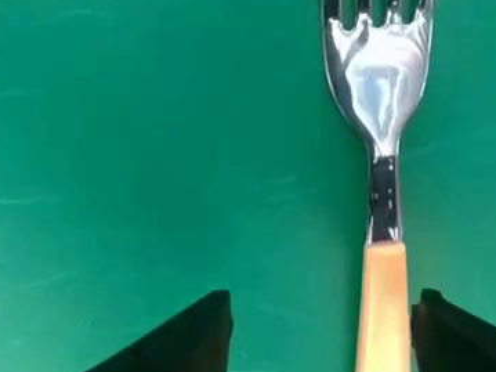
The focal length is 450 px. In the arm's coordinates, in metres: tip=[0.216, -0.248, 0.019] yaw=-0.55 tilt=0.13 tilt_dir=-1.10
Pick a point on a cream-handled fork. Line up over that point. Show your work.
Cream-handled fork: pixel (379, 246)
Where the gripper would land: (307, 273)
Gap right in the picture ≈ 0.016 m
Gap up in the picture ≈ 0.014 m
Picture right, in the arm's axes = (cos(yaw), sin(yaw)) = (cos(-0.55), sin(-0.55)) = (0.853, -0.523)
Picture up, in the arm's axes = (-sin(yaw), cos(yaw)) = (0.523, 0.853)
Move = gap right * picture right + gap up * picture up = 0.016 * (0.853, -0.523) + 0.014 * (0.523, 0.853) = (0.021, 0.004) m
New position = tip + move = (0.216, -0.248) + (0.021, 0.004) = (0.237, -0.244) m
Length of the move = sqrt(0.021^2 + 0.004^2) = 0.021 m
Lined up before moving (within 0.02 m)? 0.021 >= 0.02, so no
